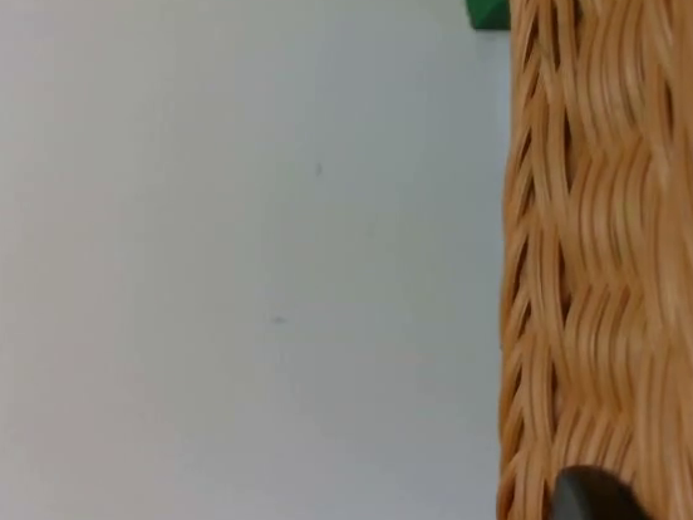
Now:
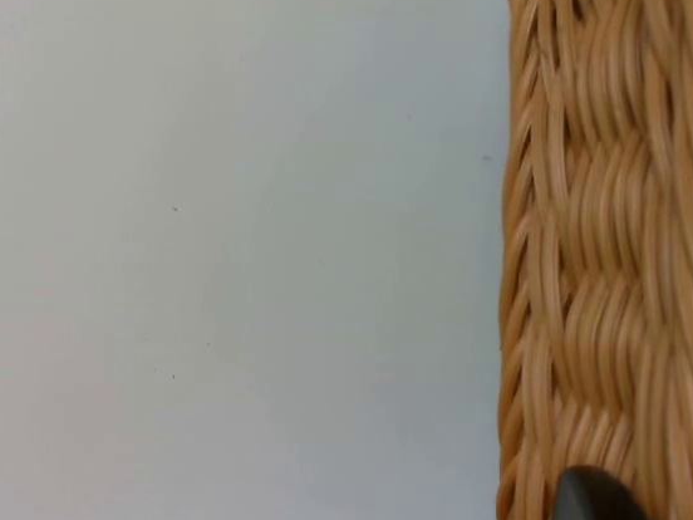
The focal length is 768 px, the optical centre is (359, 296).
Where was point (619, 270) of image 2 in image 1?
moved
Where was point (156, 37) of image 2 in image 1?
out of view
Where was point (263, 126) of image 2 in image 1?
[17, 362]
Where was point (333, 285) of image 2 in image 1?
[125, 515]
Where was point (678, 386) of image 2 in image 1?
moved
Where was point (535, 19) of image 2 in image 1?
moved
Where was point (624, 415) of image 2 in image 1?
moved
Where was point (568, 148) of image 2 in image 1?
moved
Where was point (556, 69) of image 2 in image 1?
moved
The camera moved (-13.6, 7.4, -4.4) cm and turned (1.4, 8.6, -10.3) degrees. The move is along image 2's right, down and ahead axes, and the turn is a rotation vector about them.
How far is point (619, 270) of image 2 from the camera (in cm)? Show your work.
Match in image 1: it moved, so can't triangulate
Depth ≈ 13.1 cm
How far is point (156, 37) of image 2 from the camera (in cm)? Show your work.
Match in image 1: out of view, so can't triangulate
Depth ≈ 29.7 cm
